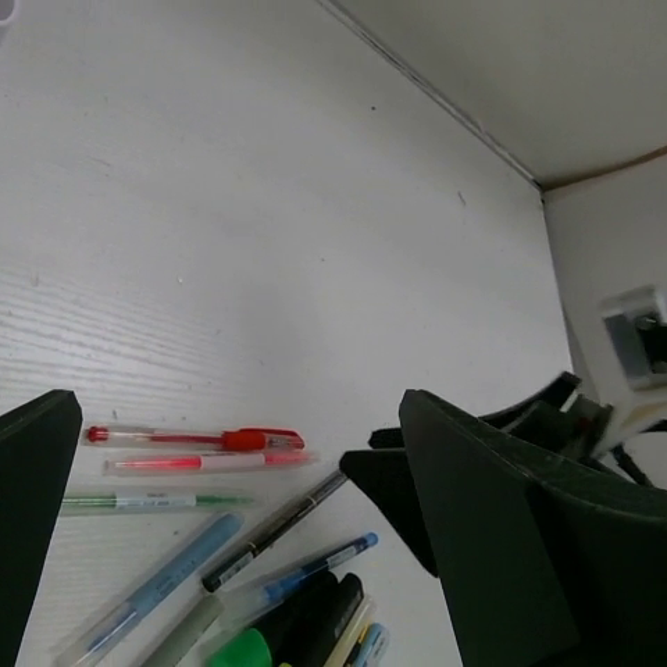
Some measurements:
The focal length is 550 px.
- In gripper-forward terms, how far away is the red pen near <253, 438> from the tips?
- 8.5 centimeters
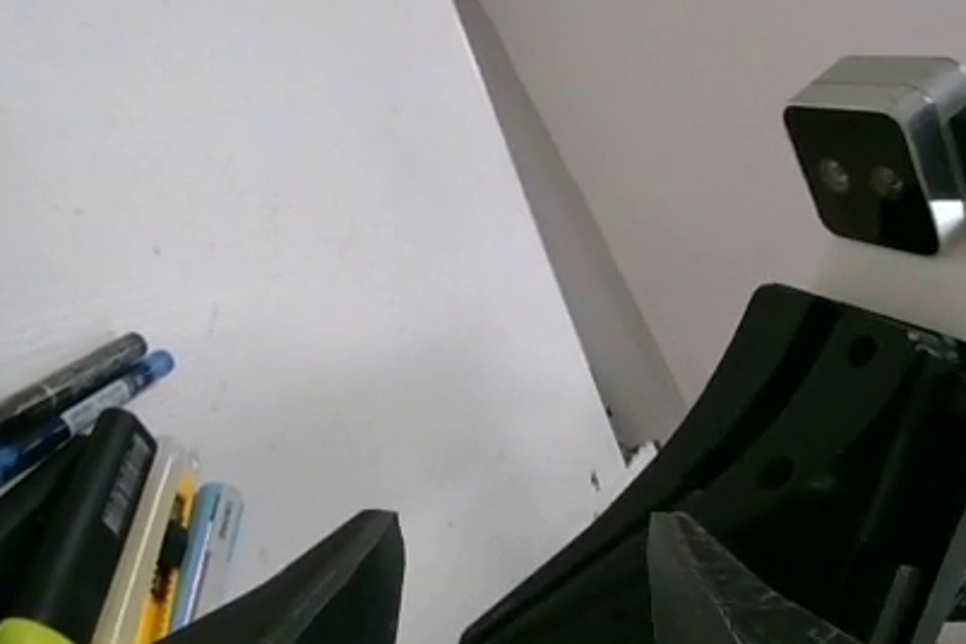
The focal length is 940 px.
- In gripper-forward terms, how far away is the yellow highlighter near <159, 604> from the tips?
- 6.4 centimeters
